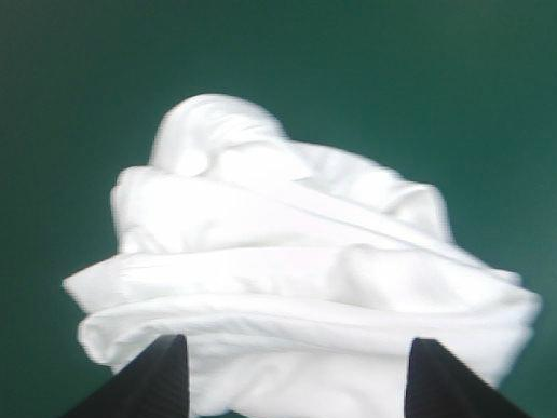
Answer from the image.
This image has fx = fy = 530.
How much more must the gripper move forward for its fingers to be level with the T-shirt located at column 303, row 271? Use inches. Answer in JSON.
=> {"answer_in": 5.8}
